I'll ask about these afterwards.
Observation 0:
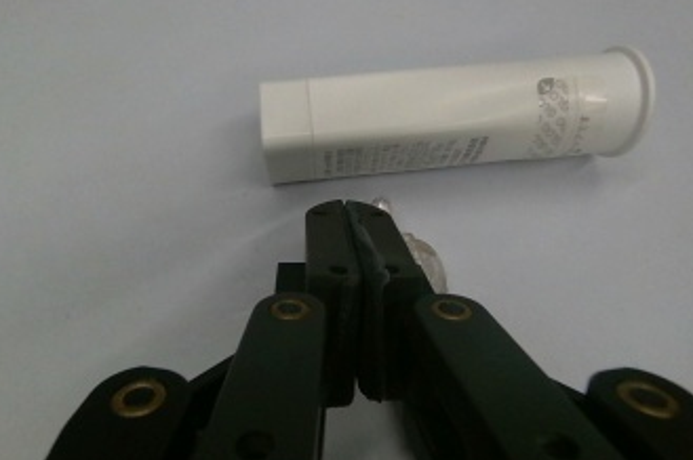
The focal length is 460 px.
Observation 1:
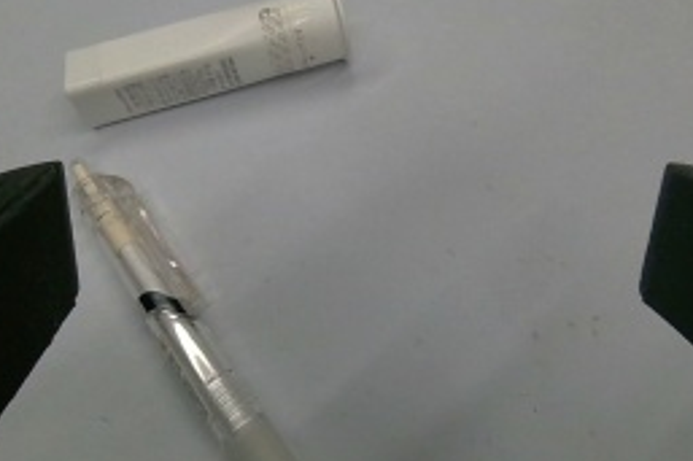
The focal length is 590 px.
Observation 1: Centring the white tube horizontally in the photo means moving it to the right.
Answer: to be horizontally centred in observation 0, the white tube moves left.
